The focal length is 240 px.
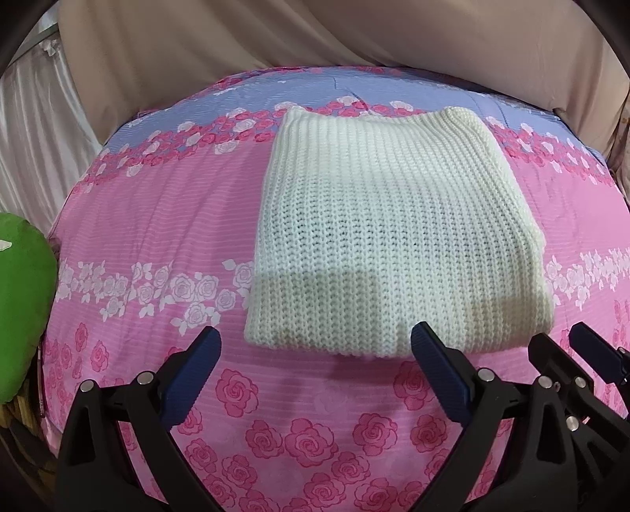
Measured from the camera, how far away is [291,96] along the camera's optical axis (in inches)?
14.77

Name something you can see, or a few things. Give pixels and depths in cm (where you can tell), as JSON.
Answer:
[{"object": "cream knit sweater", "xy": [389, 244], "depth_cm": 15.0}, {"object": "green cushion", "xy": [23, 307]}, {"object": "floral bedspread", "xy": [157, 220], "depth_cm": 25.9}]

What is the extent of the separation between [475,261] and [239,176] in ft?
0.87

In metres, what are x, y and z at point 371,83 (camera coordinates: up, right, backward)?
(0.343, 0.116, -0.381)

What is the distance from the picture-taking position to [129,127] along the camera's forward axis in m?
0.45

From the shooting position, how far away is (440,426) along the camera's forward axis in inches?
5.46

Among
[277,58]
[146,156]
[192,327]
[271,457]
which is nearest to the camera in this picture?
[271,457]

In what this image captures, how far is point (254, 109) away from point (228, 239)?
277 millimetres

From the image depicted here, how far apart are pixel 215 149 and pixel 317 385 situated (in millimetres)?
332

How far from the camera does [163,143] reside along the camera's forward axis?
14.06 inches

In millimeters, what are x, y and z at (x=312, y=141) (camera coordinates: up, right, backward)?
(100, -1, -194)

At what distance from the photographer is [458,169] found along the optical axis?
0.17m

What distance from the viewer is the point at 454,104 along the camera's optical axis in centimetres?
33.8

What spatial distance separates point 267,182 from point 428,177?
0.421ft

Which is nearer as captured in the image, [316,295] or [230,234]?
[316,295]

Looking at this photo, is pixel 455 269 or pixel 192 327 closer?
pixel 455 269

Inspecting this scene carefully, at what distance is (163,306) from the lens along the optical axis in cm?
20.5

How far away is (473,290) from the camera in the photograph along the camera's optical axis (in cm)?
13.7
